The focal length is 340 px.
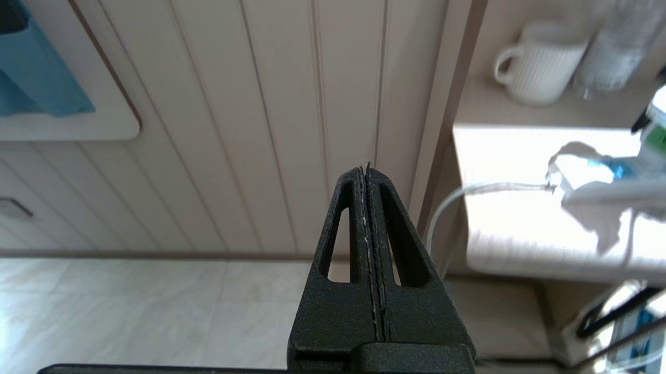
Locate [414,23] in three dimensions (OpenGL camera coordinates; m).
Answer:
(0.138, 0.289, -0.570)

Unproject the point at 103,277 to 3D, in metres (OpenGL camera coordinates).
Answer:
(-0.793, -0.290, -1.164)

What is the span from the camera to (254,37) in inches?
23.73

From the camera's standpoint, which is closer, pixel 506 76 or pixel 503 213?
pixel 503 213

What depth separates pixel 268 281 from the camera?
1108mm

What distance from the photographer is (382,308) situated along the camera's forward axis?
2.95 inches

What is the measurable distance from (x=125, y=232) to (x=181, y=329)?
14.14 inches

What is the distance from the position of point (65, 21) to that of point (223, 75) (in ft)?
0.89

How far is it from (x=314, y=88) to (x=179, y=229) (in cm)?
67.1

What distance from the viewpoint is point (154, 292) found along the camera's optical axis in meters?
1.11

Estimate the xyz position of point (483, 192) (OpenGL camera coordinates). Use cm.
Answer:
(19.1, 0.2, -43.1)

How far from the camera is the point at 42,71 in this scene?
2.073 ft

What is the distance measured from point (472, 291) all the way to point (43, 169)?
1295mm

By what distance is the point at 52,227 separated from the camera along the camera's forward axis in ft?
3.57

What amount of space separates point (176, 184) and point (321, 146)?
41.9 centimetres

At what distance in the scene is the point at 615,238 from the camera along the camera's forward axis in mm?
382

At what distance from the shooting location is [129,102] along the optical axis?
2.332 ft

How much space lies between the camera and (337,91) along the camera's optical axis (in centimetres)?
67.6

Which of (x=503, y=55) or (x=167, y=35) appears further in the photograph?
(x=167, y=35)

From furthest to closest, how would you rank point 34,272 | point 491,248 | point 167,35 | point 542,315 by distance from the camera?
point 34,272
point 542,315
point 167,35
point 491,248

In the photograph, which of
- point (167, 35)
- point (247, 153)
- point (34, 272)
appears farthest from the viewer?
point (34, 272)

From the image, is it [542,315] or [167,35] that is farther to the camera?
[542,315]

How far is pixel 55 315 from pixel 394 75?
4.237 ft
